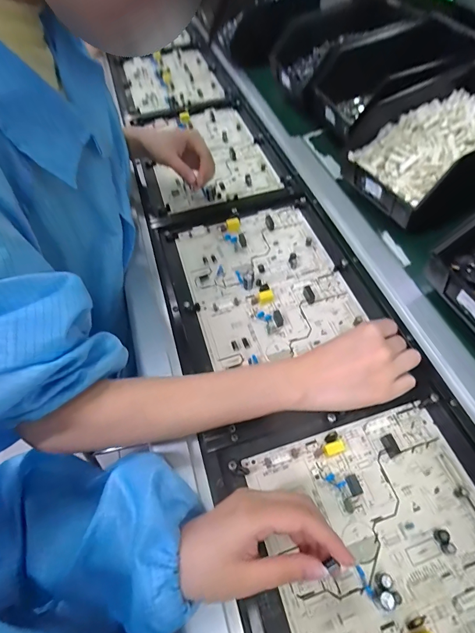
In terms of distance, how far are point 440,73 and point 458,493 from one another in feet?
1.786

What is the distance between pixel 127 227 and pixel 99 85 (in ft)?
0.488

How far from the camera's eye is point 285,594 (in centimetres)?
28.5

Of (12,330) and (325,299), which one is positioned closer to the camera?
(12,330)

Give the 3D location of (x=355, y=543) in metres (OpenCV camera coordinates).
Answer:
(0.103, 0.198, 0.301)

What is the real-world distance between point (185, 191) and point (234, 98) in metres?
0.289

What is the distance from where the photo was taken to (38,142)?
27.2 centimetres

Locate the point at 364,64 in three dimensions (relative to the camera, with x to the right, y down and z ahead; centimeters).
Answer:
(22.0, -43.8, 60.2)

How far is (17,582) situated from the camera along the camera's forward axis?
0.277 metres

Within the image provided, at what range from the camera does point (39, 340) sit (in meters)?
0.253

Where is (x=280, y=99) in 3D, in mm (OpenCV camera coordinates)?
(84, -423, 673)

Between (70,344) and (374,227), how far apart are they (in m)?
0.431

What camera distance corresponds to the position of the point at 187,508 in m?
0.279

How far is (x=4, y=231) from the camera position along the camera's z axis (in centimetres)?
25.6

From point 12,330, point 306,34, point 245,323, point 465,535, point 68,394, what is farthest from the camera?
point 306,34

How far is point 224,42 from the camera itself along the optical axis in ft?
2.527

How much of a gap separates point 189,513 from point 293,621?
0.119 m

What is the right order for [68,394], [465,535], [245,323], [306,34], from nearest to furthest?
[68,394] → [465,535] → [245,323] → [306,34]

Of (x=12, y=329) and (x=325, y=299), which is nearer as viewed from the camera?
(x=12, y=329)

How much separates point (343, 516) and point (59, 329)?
29.3cm

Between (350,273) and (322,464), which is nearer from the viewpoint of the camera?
(322,464)

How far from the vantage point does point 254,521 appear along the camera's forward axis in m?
0.236

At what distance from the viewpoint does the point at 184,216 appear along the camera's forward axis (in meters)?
0.540
